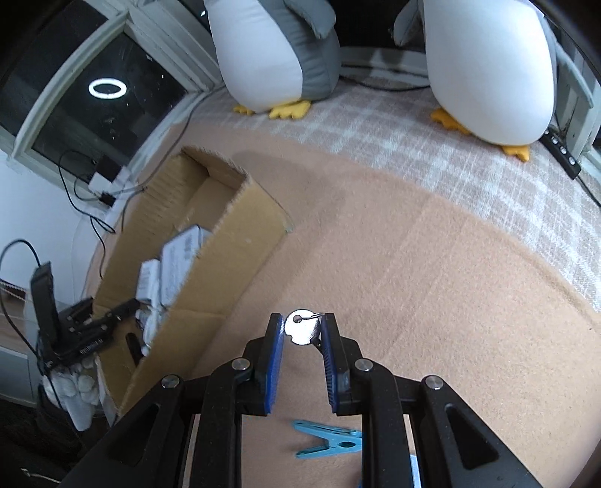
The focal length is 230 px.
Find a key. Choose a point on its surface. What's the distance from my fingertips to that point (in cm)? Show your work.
Where the fingertips would meet: at (303, 324), depth ≈ 12.9 cm
Key: at (302, 332), depth ≈ 11.7 cm
Ahead = object depth - fingertip depth = 11.7 - 12.9 = -1.2 cm
Right of the fingertips ≈ -0.1 cm
Down from the fingertips ≈ 0.1 cm
Straight-line distance = √(ahead² + right² + down²) = √((-1.2)² + (-0.1)² + 0.1²) = 1.2 cm
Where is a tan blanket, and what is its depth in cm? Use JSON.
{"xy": [432, 270], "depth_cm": 13.8}
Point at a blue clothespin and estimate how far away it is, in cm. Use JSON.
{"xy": [330, 443], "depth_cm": 11.6}
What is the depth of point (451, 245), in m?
0.136
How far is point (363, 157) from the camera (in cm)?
19.1
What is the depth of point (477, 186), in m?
0.139
